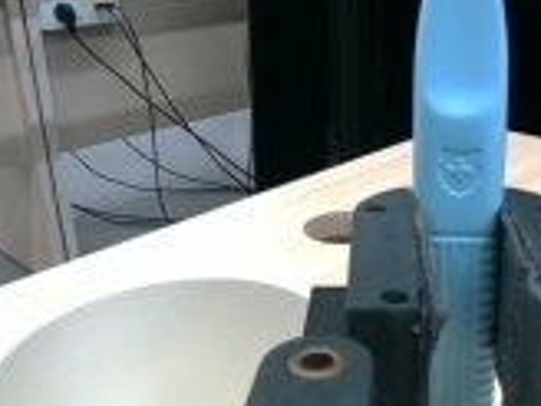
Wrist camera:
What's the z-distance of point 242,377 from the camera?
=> roughly 19.2 cm
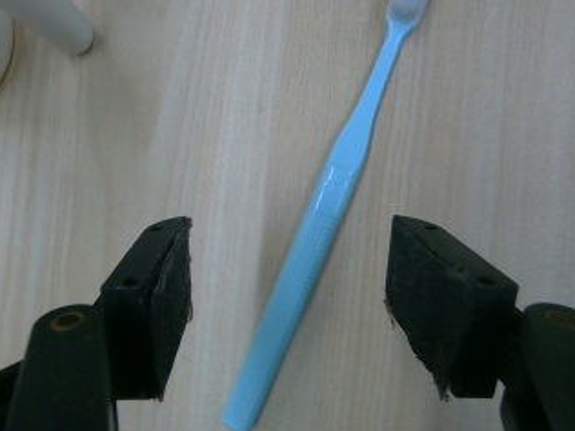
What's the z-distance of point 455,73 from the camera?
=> roughly 14.8 cm
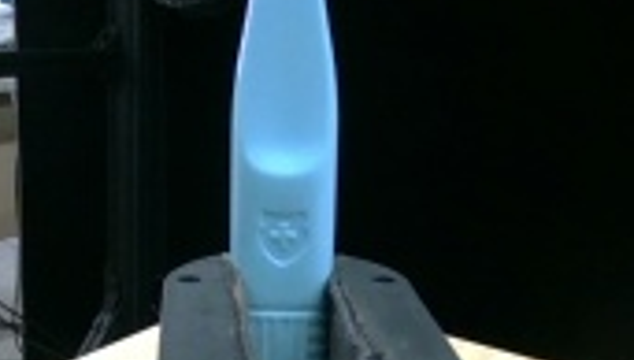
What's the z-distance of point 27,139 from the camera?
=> roughly 139.6 cm
